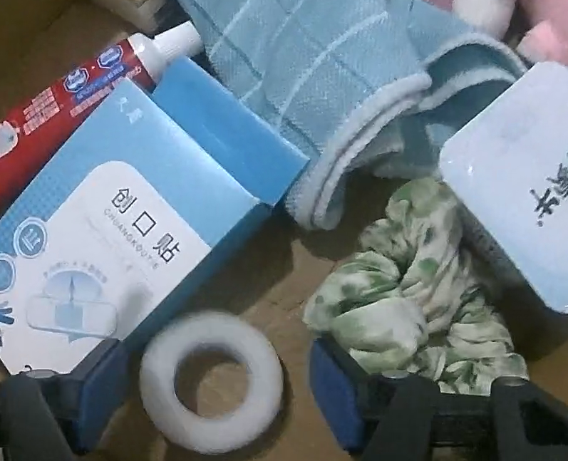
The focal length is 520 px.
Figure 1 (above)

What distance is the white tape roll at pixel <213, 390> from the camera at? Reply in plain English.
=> Depth: 7.3 inches.
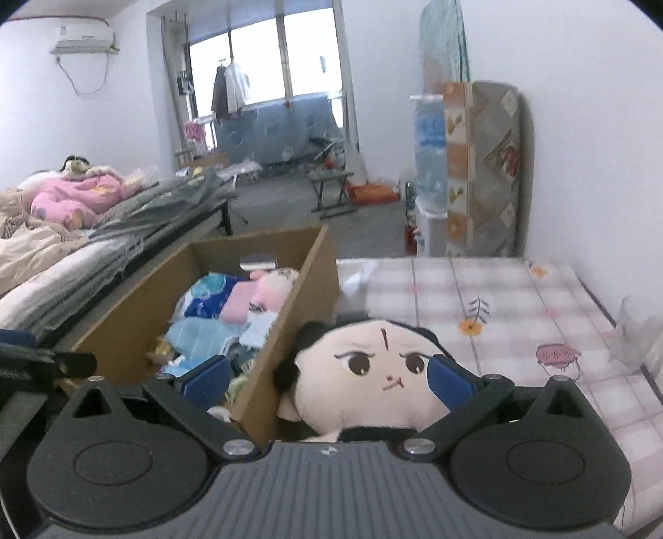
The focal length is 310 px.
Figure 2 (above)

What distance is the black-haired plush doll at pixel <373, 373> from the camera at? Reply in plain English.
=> It's roughly 8.7 inches from the lens.
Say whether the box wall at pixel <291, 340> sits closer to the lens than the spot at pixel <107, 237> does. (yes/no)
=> Yes
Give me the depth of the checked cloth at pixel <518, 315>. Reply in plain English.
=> I'd estimate 15.8 inches.
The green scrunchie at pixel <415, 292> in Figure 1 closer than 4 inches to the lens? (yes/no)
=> No
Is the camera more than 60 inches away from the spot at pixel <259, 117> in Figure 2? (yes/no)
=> Yes
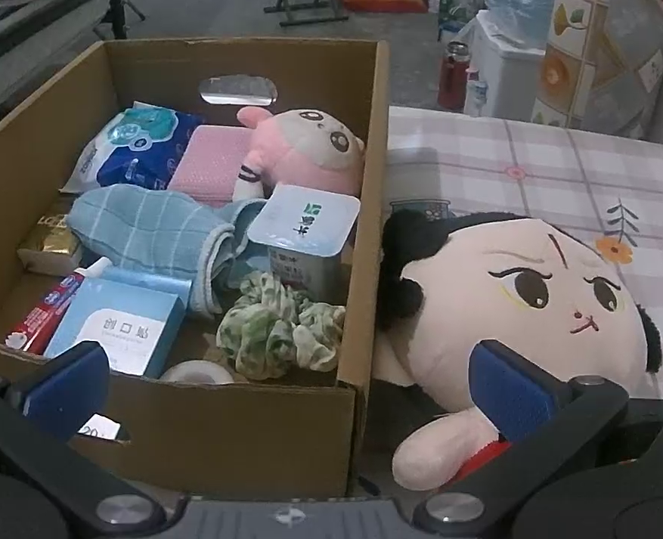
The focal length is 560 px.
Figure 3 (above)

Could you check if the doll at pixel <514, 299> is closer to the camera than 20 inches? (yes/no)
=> Yes
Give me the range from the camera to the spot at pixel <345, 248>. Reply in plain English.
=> The depth is 14.3 inches.
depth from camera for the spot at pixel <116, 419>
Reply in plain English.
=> I'd estimate 9.6 inches.
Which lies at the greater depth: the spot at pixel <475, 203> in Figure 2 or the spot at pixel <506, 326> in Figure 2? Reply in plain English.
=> That would be the spot at pixel <475, 203> in Figure 2.
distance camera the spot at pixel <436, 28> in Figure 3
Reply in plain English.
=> The spot at pixel <436, 28> in Figure 3 sits about 81.9 inches away.
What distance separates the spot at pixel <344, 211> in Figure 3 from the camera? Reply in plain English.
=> The spot at pixel <344, 211> in Figure 3 sits about 14.6 inches away.
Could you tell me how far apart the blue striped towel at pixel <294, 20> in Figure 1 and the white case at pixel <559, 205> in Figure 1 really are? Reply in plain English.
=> Somewhere around 4.4 inches.
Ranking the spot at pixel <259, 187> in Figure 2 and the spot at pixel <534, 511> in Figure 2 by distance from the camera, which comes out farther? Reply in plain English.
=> The more distant is the spot at pixel <259, 187> in Figure 2.
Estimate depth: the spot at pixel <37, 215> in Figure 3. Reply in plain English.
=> Roughly 16.4 inches.
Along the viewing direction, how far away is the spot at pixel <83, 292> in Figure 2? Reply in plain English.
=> The camera is 24.4 inches from the spot at pixel <83, 292> in Figure 2.
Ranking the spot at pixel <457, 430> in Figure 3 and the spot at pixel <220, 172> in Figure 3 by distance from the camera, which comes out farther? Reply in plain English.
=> That would be the spot at pixel <220, 172> in Figure 3.
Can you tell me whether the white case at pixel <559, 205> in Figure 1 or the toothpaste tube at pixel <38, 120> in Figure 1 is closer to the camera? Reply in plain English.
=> The white case.
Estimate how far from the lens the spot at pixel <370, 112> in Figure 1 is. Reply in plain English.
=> About 6.4 inches from the camera.
